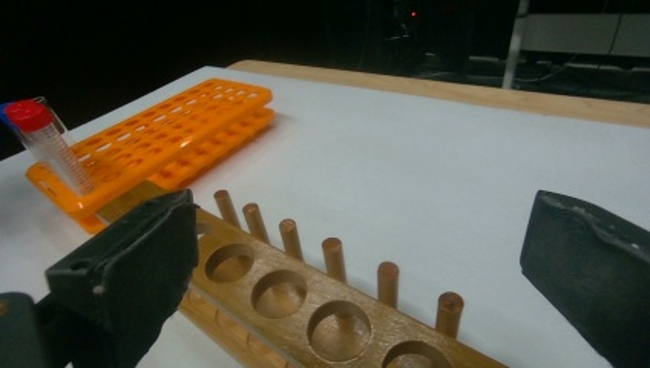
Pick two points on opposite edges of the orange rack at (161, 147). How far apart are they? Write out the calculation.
True span ≈ 23.3 cm
Edge pixels: (56, 203), (270, 96)
Span in the image = √((270 - 56)² + (203 - 96)²) = 239 px
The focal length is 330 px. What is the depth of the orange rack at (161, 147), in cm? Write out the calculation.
Depth = focal length × true span / span in the image = 330 × 23.3 / 239 = 32.2 cm
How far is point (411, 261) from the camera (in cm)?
24.0
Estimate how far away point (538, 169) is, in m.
0.30
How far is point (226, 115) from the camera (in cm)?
36.7
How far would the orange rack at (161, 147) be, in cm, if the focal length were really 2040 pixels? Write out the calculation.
Depth = focal length × true span / span in the image = 2040 × 23.3 / 239 = 198.9 cm
